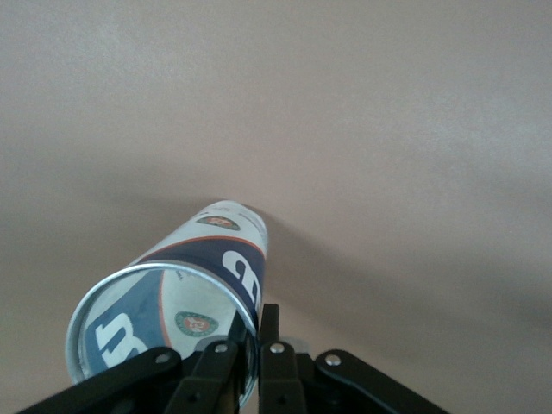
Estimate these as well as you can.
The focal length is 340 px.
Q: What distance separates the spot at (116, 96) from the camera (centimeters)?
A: 32.3 cm
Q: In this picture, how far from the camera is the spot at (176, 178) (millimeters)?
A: 333 mm
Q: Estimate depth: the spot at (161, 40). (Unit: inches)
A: 12.3 in
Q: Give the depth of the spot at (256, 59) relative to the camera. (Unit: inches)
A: 12.2 in
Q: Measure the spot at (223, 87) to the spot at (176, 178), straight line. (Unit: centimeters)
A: 9.9 cm
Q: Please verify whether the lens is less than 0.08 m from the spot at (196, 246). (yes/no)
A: no
